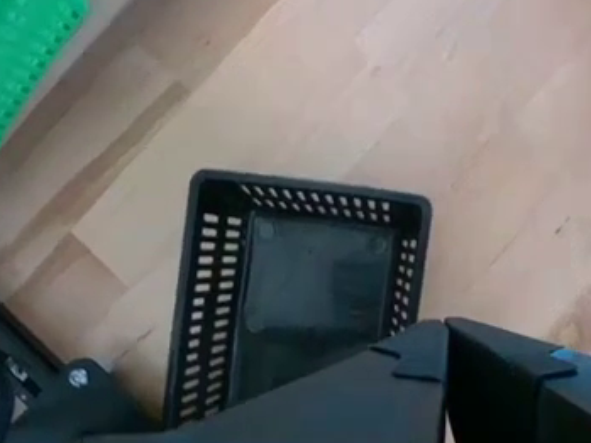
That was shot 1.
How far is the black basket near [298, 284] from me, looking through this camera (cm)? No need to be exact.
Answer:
31
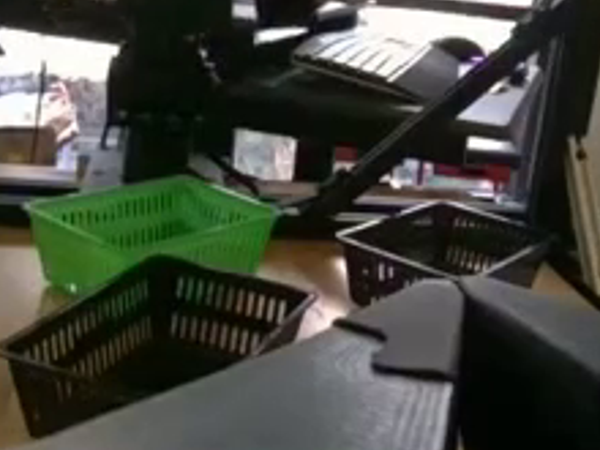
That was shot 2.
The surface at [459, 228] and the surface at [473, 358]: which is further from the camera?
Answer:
surface at [459, 228]
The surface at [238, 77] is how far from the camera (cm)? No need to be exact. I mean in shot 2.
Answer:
103
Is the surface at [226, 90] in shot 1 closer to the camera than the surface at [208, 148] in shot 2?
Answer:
yes
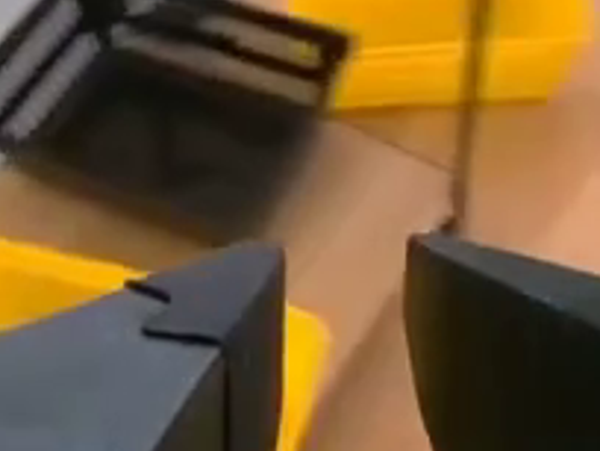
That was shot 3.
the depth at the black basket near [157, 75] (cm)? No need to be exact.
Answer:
50
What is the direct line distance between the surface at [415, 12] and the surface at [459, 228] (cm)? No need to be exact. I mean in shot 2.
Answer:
214
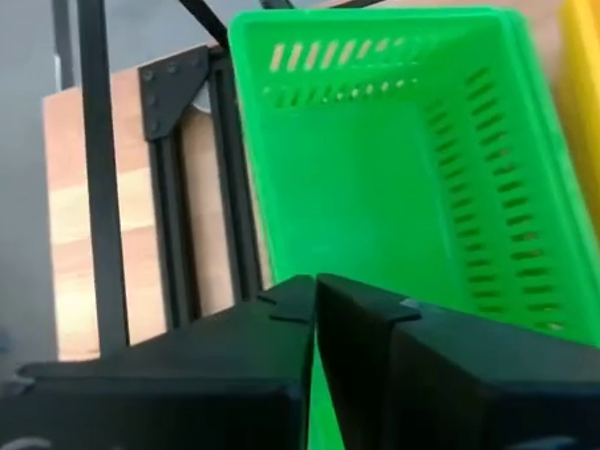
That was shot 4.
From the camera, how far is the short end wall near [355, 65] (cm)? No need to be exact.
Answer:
19
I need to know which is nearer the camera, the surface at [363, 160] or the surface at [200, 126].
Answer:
surface at [363, 160]
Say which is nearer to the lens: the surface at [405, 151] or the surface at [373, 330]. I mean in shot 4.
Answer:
surface at [373, 330]
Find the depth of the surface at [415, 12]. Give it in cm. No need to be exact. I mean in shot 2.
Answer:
282
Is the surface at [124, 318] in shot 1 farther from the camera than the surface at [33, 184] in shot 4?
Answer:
no
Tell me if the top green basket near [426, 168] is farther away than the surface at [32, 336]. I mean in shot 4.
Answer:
no
